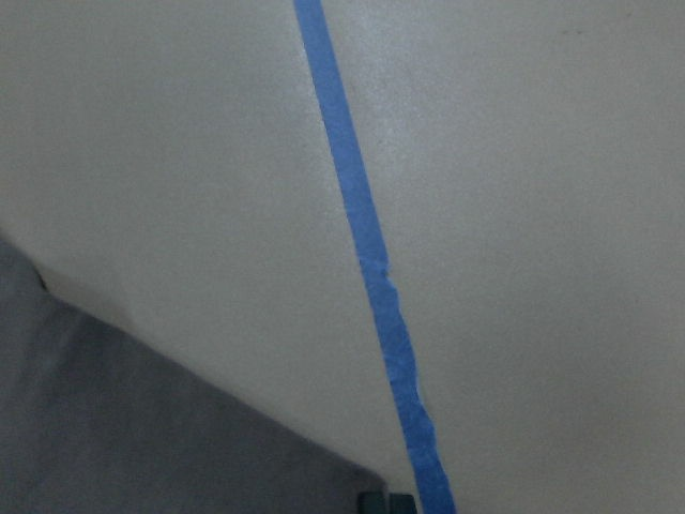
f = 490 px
Question: What's the distance between the point at (390, 386) and the point at (348, 179) (centimetres)?
Answer: 7.3 cm

Question: Is the point at (78, 189) more distant from the camera than 9 cm? Reply YES or NO.
Answer: YES

Question: Can you tell how far the point at (390, 386) is from the camera (centimetres)?
Answer: 16.2 cm

Question: what is distance of the point at (365, 59) to the camera
Give it in centimetres.
Answer: 18.6 cm

Question: Find the distance between the point at (348, 179) and the camera. Give it in centimetres.
Answer: 17.7 cm

Question: Is the camera more than 40 cm away from the point at (320, 208)? Reply YES or NO.
Answer: NO

Question: Check whether the distance from the camera to the point at (82, 184) exceeds 9 cm. Reply YES or NO.
Answer: YES

